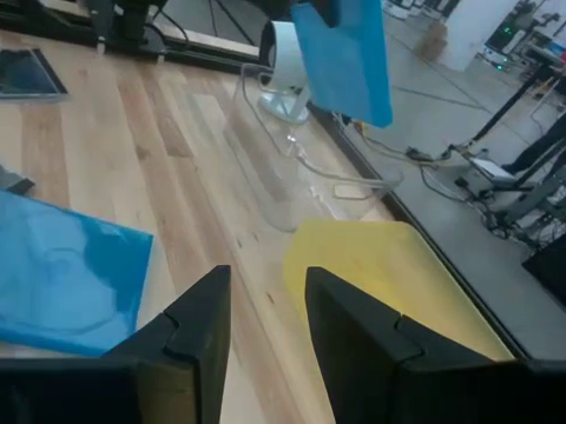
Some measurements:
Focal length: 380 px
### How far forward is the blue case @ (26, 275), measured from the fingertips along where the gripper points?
~0.182 m.

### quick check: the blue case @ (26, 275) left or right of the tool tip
Left.

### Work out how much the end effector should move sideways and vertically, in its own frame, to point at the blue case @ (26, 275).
Left 0.182 m, down 0.103 m.

